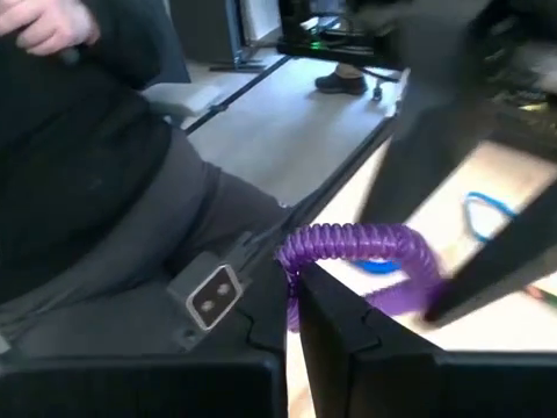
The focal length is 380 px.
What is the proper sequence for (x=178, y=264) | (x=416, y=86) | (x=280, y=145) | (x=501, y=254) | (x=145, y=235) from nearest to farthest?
(x=501, y=254), (x=416, y=86), (x=145, y=235), (x=178, y=264), (x=280, y=145)

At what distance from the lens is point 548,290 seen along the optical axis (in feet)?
0.912

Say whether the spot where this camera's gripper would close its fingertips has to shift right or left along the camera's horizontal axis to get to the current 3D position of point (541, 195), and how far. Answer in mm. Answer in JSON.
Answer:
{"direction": "right", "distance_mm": 58}

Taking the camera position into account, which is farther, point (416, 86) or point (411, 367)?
point (416, 86)

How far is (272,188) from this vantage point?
1.645m

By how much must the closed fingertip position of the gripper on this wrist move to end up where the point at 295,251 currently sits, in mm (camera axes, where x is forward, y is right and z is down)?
(-9, -1, -7)

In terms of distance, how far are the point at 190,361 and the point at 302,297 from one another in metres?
0.057

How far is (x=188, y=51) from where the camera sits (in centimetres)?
276.2

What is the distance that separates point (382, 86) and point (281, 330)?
2195 mm

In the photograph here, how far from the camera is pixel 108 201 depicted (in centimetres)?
54.1

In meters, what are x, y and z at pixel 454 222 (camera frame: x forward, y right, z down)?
(0.344, 0.157, 0.012)

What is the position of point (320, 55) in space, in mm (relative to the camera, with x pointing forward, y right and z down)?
(625, 69, -254)

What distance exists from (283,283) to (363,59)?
0.559m

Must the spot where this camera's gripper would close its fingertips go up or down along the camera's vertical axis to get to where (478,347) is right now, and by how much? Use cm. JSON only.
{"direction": "down", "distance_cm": 7.7}

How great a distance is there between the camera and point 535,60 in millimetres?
114

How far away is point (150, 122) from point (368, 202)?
1.886 feet

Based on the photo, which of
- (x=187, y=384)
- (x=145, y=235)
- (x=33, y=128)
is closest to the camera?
(x=187, y=384)

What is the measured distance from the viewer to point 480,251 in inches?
3.93

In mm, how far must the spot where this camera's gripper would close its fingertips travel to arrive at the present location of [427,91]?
68

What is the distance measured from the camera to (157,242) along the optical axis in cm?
59.9

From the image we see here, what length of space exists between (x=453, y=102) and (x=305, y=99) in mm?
2098

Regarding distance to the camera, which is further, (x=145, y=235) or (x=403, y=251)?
(x=145, y=235)

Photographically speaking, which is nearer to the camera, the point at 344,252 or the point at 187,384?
the point at 187,384

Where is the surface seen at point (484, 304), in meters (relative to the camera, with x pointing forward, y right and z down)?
(0.104, 0.056, 0.026)

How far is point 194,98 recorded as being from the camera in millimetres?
740

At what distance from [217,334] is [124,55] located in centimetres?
61.3

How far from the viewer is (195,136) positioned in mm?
2064
